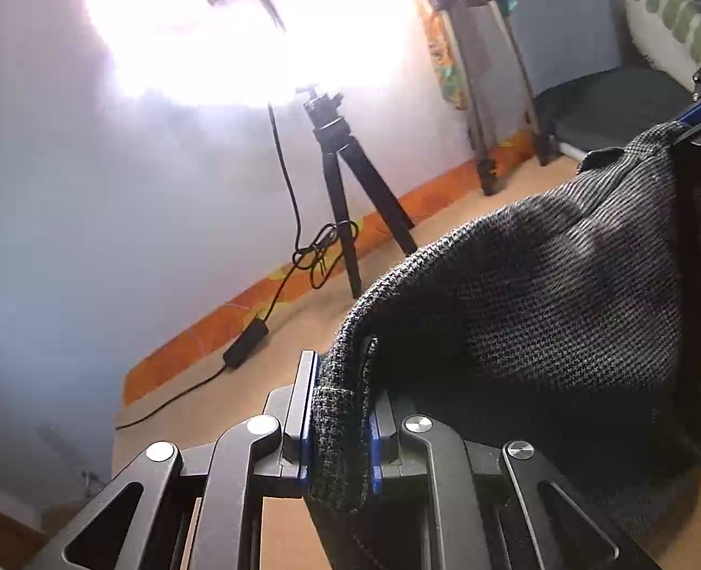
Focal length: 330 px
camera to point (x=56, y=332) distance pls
Depth: 0.380 m.
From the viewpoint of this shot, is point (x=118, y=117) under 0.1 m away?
No.
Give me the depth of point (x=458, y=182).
It's roughly 0.427 m from the lens.
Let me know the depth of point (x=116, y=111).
Point (x=116, y=111) sits about 0.268 m away.
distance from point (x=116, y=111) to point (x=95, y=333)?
Somewhere around 0.337 m.
